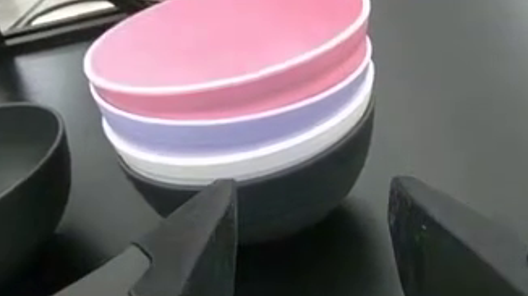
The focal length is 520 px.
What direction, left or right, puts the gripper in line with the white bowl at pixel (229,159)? left
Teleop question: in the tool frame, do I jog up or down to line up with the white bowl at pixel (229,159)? down
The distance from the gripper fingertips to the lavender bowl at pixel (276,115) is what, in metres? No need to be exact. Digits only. 0.12
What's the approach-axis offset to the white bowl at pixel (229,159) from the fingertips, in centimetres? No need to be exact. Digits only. 12
